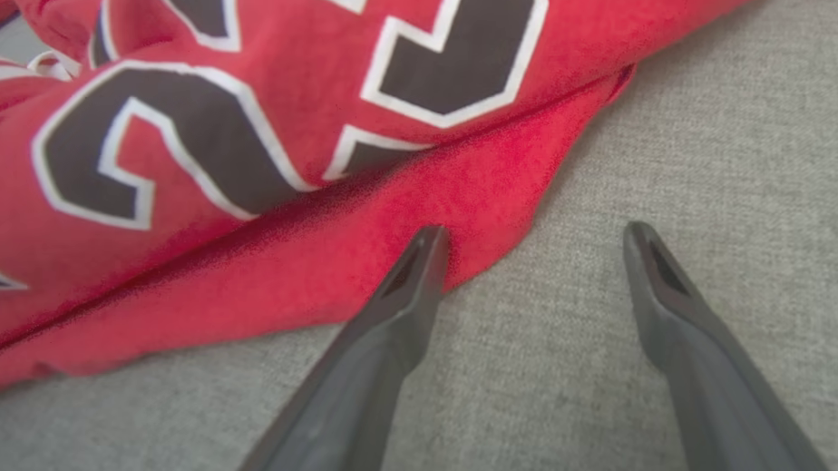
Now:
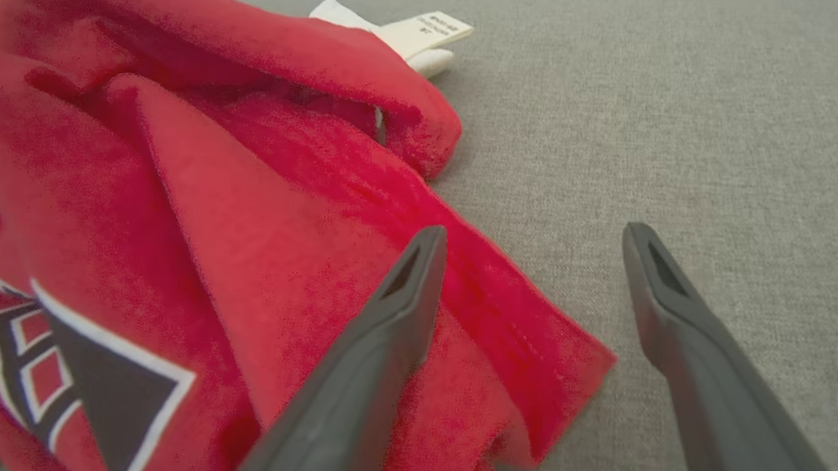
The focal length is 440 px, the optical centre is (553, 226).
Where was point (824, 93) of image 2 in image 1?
out of view
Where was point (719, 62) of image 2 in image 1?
out of view
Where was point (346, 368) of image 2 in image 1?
on the gripper
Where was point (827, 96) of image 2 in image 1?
out of view
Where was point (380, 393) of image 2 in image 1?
on the gripper
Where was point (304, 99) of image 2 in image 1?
out of view
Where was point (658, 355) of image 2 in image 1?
on the gripper
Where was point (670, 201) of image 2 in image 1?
out of view
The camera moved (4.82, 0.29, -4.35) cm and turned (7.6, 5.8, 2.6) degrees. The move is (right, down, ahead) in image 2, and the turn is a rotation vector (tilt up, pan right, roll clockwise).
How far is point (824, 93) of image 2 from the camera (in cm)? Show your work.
In image 1: out of view, so can't triangulate
Estimated depth ~ 18.1 cm
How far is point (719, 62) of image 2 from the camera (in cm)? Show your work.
In image 1: out of view, so can't triangulate
Estimated depth ~ 20.3 cm
